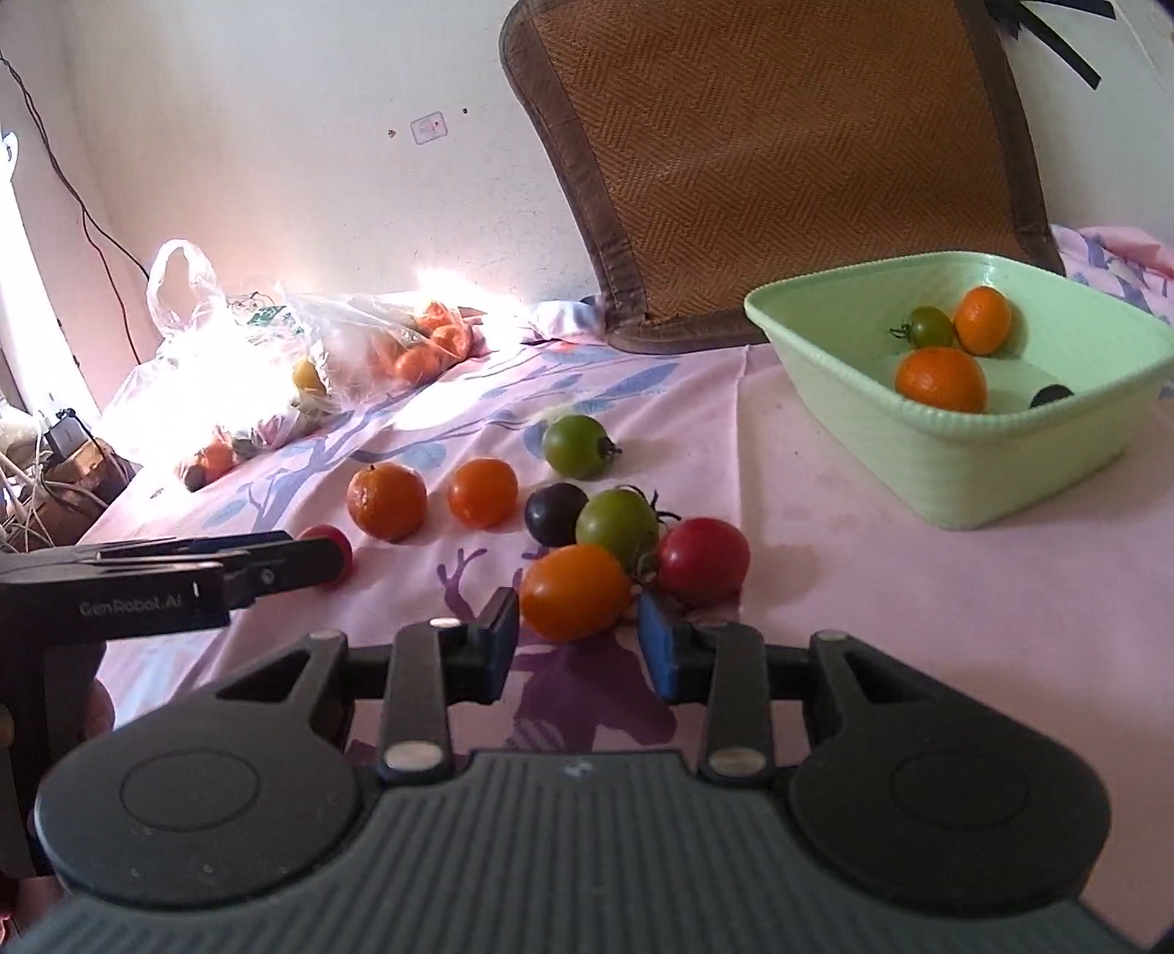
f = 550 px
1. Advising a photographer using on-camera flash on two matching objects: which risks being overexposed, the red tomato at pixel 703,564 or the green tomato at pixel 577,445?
The red tomato.
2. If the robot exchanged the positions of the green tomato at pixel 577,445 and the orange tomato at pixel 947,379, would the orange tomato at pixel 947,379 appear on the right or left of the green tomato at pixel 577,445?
Left.
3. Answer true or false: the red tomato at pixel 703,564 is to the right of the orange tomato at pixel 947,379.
False.
